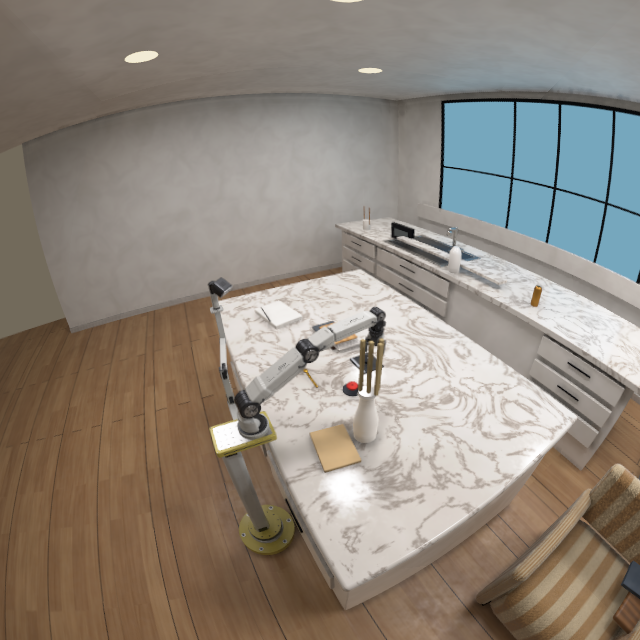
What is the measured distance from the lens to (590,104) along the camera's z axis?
1941mm

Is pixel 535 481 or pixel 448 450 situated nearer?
pixel 448 450

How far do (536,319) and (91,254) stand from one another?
529.4 centimetres

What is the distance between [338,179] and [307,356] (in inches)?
175.99

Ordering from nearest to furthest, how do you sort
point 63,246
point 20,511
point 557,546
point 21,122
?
point 557,546 → point 20,511 → point 21,122 → point 63,246

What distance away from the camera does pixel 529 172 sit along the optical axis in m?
3.022

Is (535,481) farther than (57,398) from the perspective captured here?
No

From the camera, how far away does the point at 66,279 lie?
3716mm

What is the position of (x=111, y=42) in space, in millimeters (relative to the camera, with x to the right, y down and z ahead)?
(-1286, -1711, 1160)

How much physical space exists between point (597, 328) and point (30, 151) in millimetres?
6615

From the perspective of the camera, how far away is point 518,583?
3.015 ft

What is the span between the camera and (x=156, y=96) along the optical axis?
9.363 ft

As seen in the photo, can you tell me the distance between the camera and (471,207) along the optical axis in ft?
13.307

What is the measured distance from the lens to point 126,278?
4.174m

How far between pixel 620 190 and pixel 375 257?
10.108 ft

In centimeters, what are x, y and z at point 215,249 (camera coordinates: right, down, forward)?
(-157.6, -106.3, 462.2)

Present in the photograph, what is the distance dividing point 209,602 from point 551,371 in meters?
2.811

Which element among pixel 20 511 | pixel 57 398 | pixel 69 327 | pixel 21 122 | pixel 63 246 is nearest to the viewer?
pixel 20 511

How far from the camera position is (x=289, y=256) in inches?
205.24

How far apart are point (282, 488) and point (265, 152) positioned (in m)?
4.336

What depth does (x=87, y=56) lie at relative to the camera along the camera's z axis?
3.970ft

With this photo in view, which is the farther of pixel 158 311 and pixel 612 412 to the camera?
pixel 158 311

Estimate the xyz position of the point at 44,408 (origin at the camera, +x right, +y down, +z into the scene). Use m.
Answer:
(-3.108, 0.998, 2.614)
